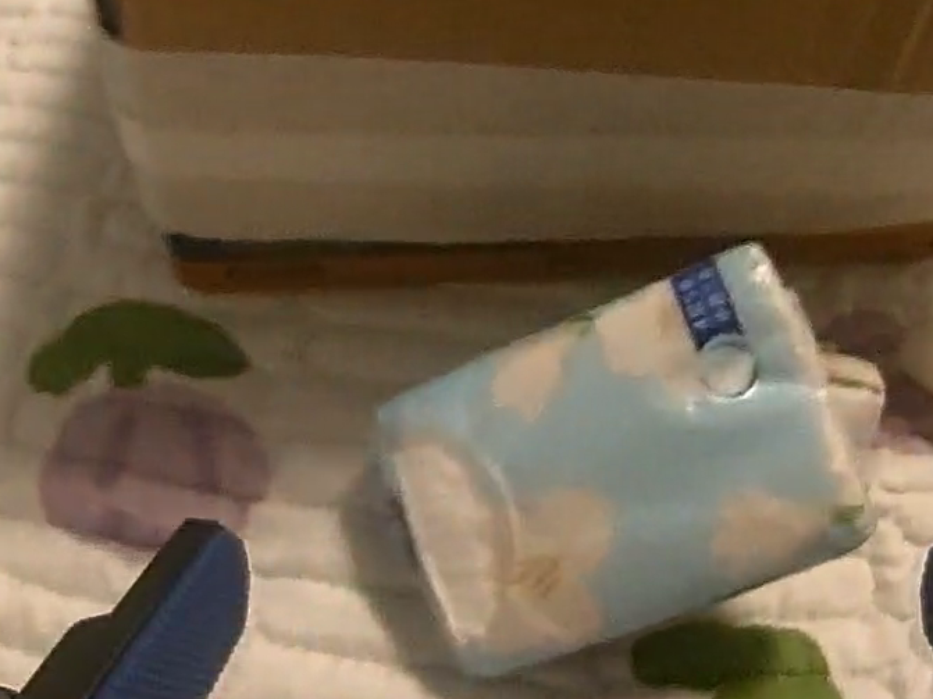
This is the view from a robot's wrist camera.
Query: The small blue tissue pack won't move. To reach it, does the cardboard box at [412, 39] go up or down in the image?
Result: Down.
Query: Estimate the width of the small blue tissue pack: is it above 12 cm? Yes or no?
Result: No.
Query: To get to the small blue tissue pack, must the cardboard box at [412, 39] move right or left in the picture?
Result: Right.
